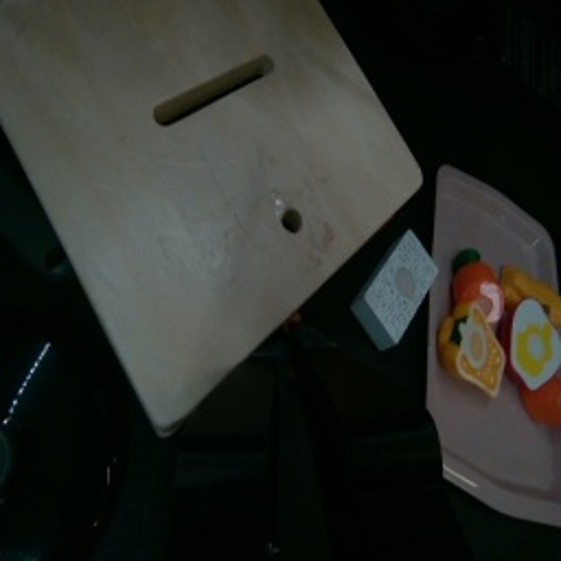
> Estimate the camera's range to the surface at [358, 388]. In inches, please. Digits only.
3.5
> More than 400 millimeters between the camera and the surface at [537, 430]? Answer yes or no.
No
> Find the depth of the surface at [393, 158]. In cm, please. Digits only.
17.3
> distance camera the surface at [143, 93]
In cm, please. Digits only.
13.3
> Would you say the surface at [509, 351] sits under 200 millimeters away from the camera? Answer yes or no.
No
